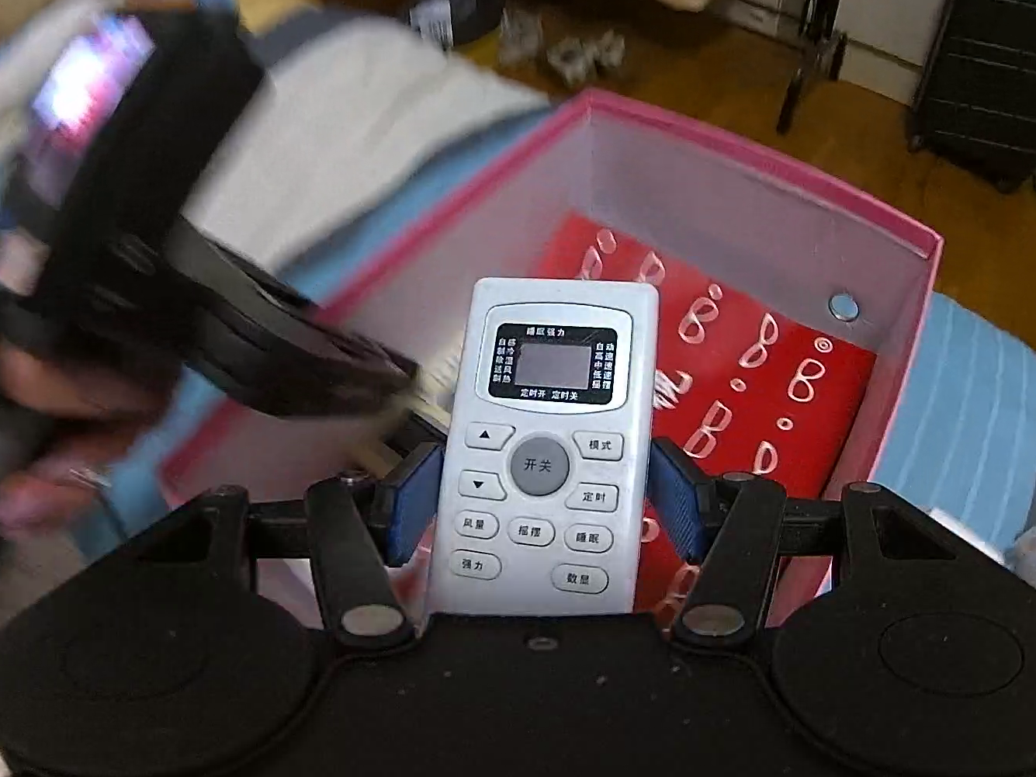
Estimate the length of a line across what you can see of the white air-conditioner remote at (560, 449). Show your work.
True size ≈ 4.3 cm
Endpoints: (448, 439), (647, 457)
Size in the image = √((647 - 448)² + (457 - 439)²) = 200 px
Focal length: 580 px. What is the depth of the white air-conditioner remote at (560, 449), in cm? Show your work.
Depth = focal length · true size / size in the image = 580 · 4.3 / 200 = 12.5 cm
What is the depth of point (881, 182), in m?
1.076
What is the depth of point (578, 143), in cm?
31.4
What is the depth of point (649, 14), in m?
1.517
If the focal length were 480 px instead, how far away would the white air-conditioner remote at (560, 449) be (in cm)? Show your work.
Depth = focal length · true size / size in the image = 480 · 4.3 / 200 = 10.3 cm
